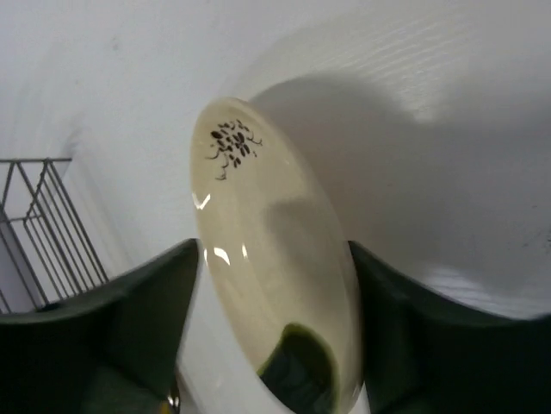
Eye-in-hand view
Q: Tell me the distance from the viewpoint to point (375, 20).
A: approximately 12.6 cm
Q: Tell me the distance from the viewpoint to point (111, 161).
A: approximately 29.3 cm
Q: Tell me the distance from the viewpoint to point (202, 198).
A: approximately 18.9 cm
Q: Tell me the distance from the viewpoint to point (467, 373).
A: approximately 5.3 cm
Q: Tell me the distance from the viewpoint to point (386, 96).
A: approximately 13.2 cm
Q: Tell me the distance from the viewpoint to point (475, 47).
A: approximately 10.9 cm
